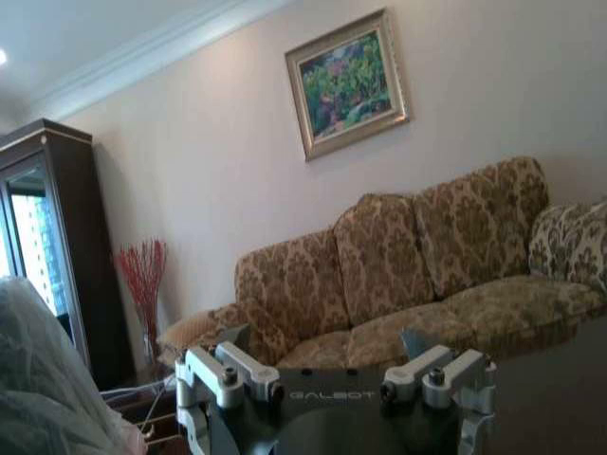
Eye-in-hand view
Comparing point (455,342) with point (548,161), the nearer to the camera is point (455,342).
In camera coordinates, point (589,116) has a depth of 6.7 ft.
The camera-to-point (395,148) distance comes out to 7.4 ft.
